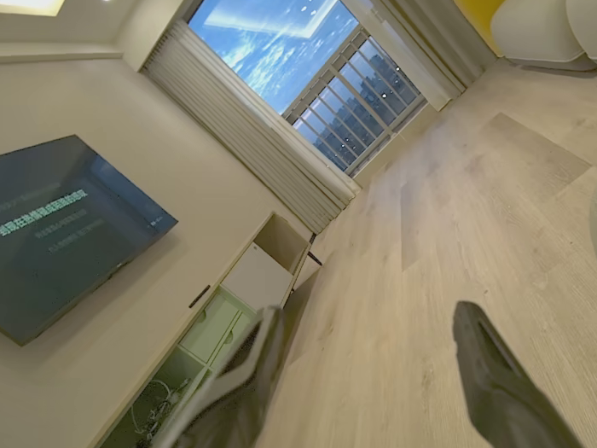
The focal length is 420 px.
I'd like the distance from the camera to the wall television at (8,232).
6.1 feet from the camera.
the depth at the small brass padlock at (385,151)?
I don't see a small brass padlock.
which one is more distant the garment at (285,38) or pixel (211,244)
I can't spot any garment.
